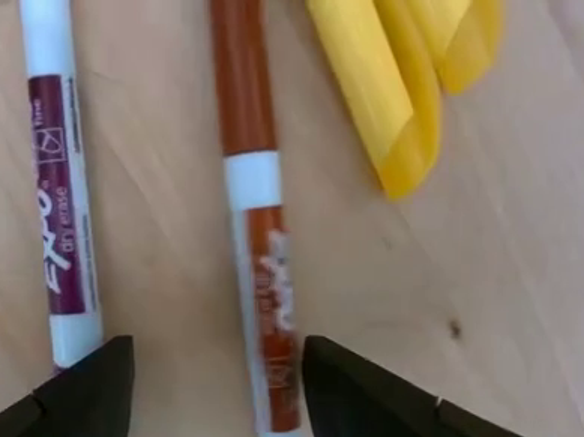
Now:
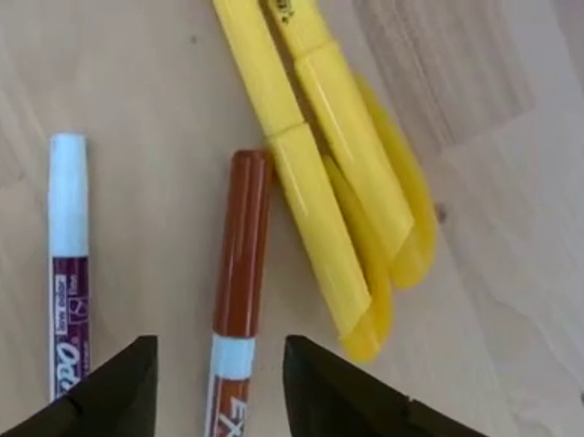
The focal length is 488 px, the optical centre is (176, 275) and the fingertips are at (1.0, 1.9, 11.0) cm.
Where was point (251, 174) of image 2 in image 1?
out of view
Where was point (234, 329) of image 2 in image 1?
[247, 142]
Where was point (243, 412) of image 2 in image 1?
[286, 247]
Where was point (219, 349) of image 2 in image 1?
[235, 176]
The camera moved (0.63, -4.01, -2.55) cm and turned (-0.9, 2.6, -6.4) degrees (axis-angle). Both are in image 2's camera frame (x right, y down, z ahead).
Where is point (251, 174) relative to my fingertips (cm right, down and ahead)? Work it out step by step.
Same point in image 1: out of view, so can't triangulate
Depth: about 11.4 cm
Right of the camera = (x - centre x) * depth / focal length = (251 - 176) * 11.4 / 488 = 1.8 cm
Down from the camera = (y - centre y) * depth / focal length = (174 - 275) * 11.4 / 488 = -2.4 cm
Offset = (right, down, depth) - fingertips = (1.8, -2.4, 11.4) - (1.0, 1.9, 11.0) = (0.8, -4.3, 0.4) cm
Between the fingers? no
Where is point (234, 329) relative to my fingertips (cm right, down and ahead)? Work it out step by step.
Same point in image 1: (247, 142)
Lens distortion: small
With the camera's turn undone = (247, 142) rotated by (0.9, -2.6, 6.4) degrees = (240, 142)
Disparity in y = 142 - 329 = -187 px
Pixels from centre = 142 - 275 = -133 px
Depth = (focal length * move down - pixels from centre * move ahead) / disparity = (488 * (-4.01) - (-133) * (-2.55)) / (-187) = (-1956.88 - 339.15) / (-187) = -2296.03 / (-187) = 12.3 cm
Right of the camera = (x - centre x) * depth / focal length = (234 - 176) * 12.3 / 488 = 1.5 cm
Down from the camera = (y - centre y) * depth / focal length = (329 - 275) * 12.3 / 488 = 1.4 cm
Offset = (right, down, depth) - fingertips = (1.5, 1.4, 12.3) - (1.0, 1.9, 11.0) = (0.5, -0.5, 1.3) cm
Between the fingers? maybe
